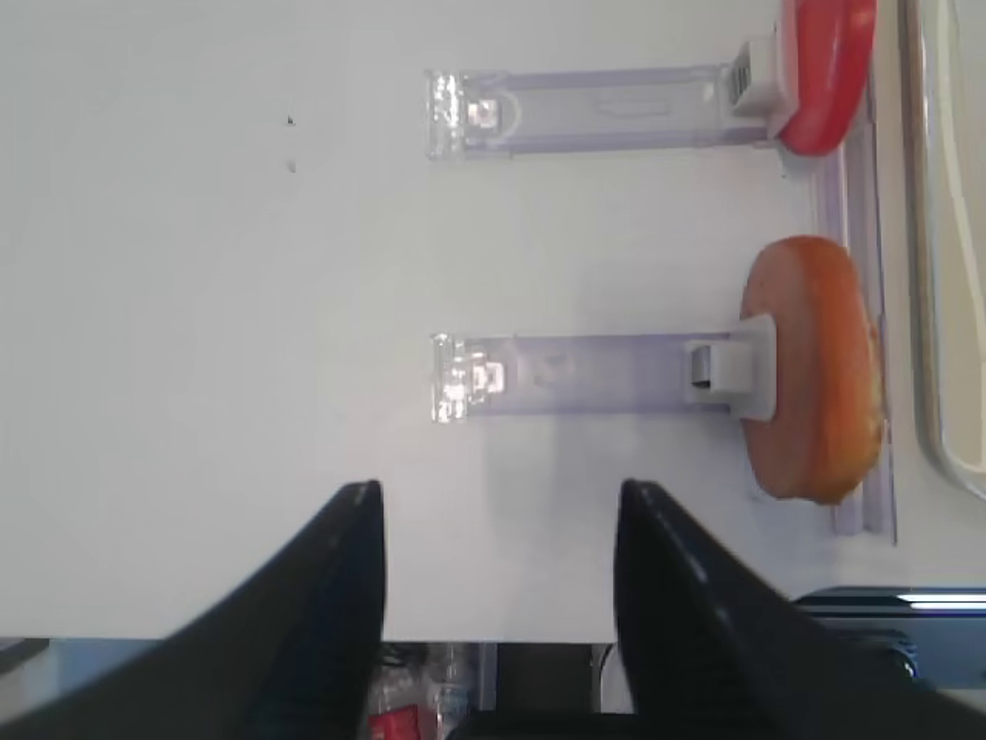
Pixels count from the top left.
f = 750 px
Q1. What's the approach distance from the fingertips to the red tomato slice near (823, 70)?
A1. 17.5 cm

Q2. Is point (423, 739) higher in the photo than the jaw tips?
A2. no

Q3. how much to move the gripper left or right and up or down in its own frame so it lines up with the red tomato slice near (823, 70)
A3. right by 11.4 cm, up by 6.0 cm

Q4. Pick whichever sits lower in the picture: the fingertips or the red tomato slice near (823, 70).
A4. the fingertips

